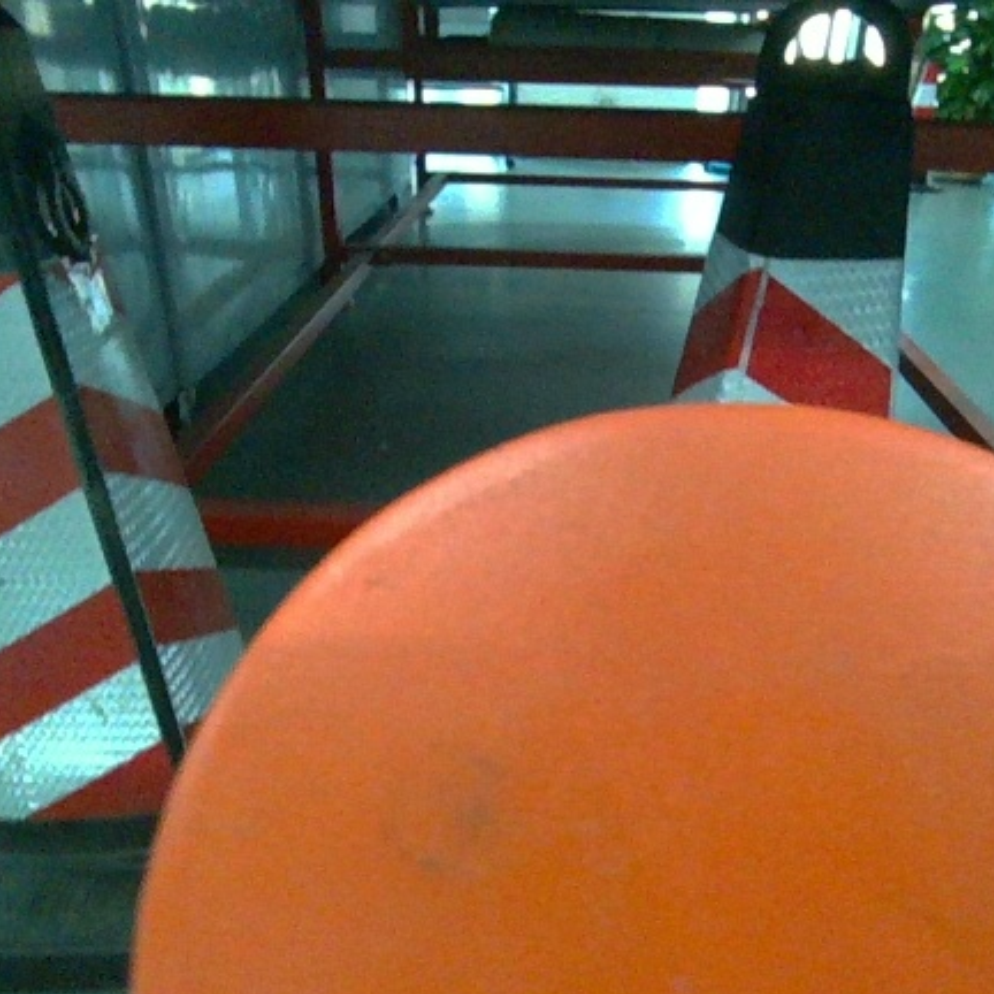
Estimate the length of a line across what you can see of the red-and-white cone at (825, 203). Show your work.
Physical span ≈ 11.5 cm
Endpoints: (727, 195), (906, 210)
Apparent span = √((906 - 727)² + (210 - 195)²) = 180 px
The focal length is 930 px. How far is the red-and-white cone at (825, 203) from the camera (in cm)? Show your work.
Depth = focal length · physical span / apparent span = 930 · 11.5 / 180 = 59.4 cm
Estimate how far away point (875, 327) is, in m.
0.608
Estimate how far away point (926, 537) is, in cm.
8.4
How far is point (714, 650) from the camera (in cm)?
7.8
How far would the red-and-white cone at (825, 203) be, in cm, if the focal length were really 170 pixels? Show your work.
Depth = focal length · physical span / apparent span = 170 · 11.5 / 180 = 10.9 cm
